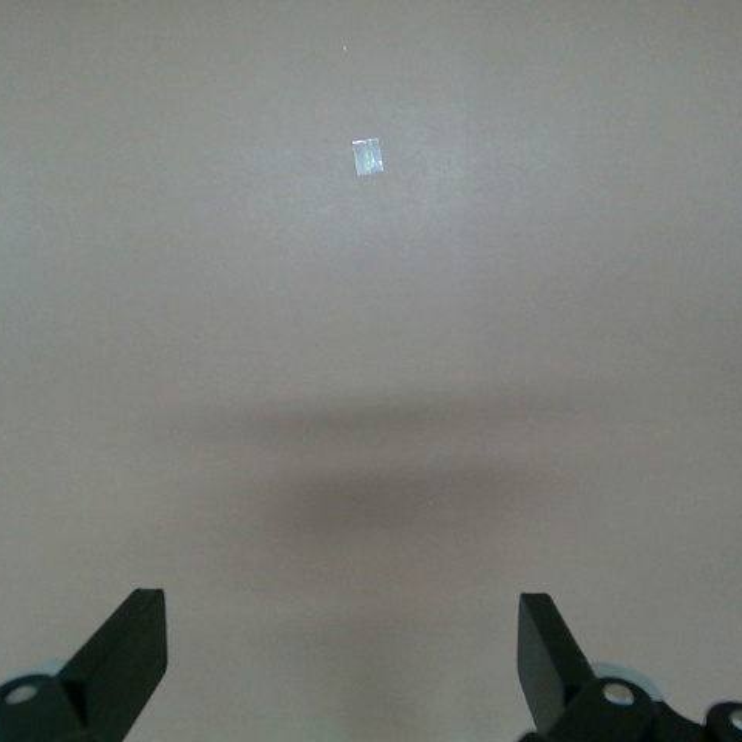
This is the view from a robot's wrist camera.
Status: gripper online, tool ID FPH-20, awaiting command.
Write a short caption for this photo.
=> Gripper above a nearly bare surface
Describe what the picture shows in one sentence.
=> Two black gripper fingers reach in from the bottom corners over a plain greyish surface with a small, shiny, pale square on it.
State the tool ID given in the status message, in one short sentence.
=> The tool ID is FPH-20.
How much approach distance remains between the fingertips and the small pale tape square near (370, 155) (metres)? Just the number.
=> 0.387
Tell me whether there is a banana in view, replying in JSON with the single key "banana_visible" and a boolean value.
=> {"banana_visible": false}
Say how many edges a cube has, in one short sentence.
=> A cube has 12 edges.
